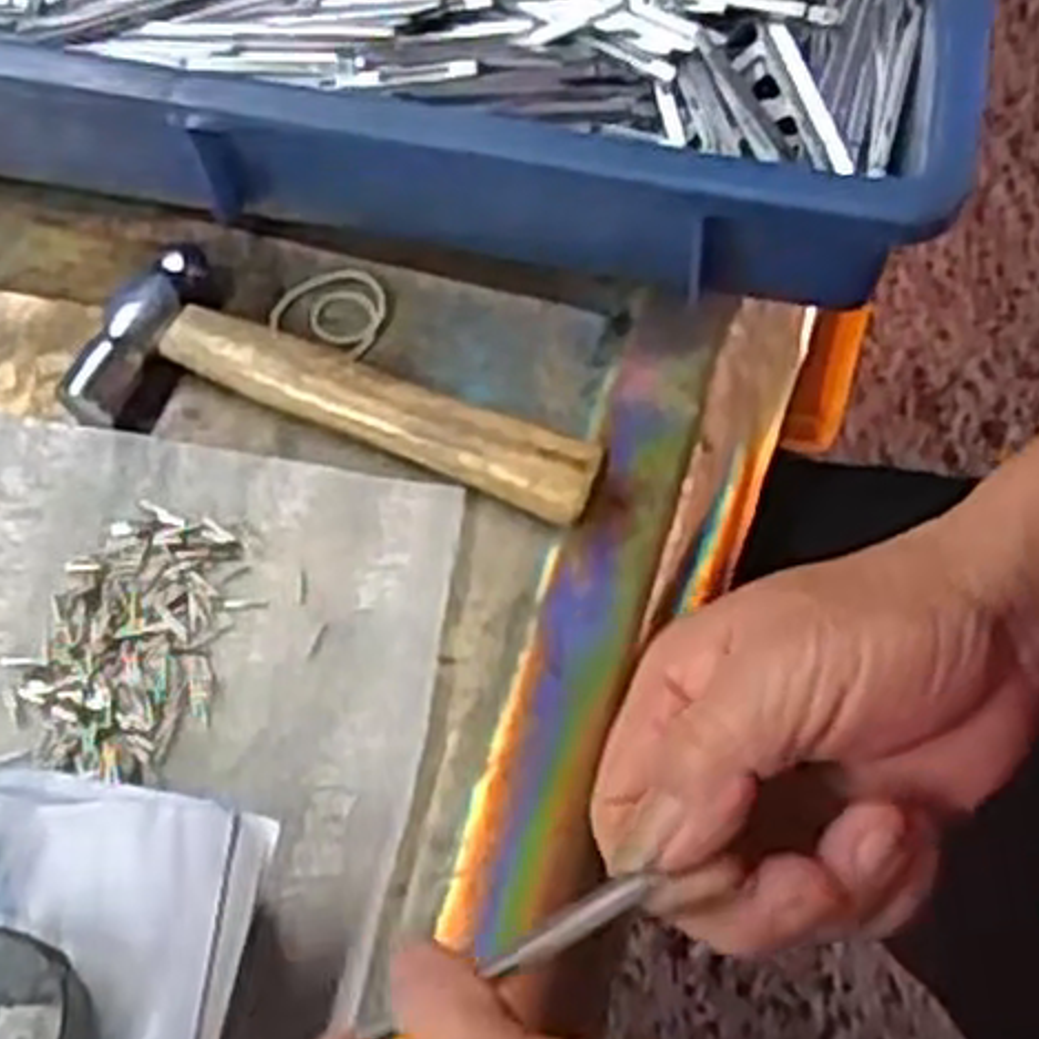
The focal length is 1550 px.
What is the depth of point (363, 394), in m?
0.45
